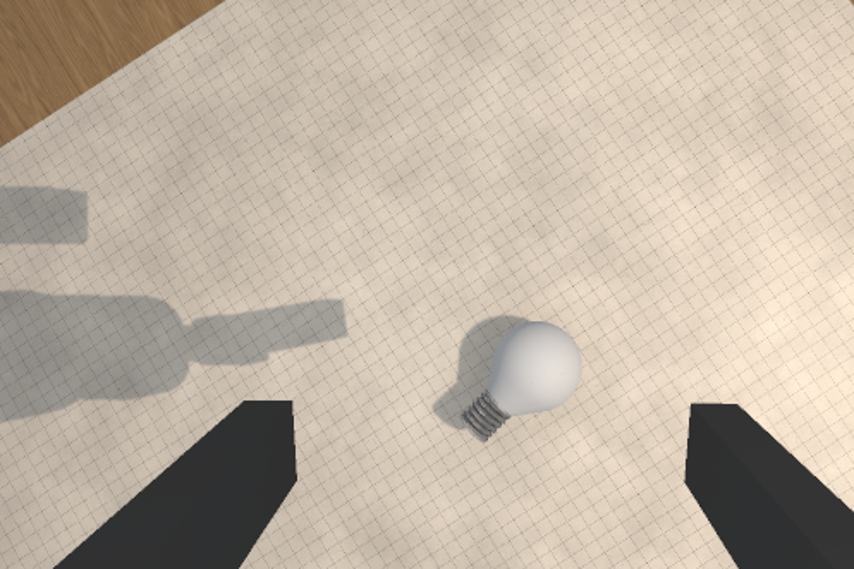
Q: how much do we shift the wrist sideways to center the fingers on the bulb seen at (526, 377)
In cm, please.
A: 2.0 cm to the right
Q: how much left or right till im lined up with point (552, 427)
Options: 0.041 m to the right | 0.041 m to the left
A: 0.041 m to the right
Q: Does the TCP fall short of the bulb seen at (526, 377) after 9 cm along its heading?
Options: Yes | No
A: Yes
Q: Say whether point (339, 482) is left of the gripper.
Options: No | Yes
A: Yes
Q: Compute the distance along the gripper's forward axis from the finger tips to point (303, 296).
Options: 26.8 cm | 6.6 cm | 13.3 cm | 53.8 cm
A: 26.8 cm
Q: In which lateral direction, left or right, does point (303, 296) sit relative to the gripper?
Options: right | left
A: left
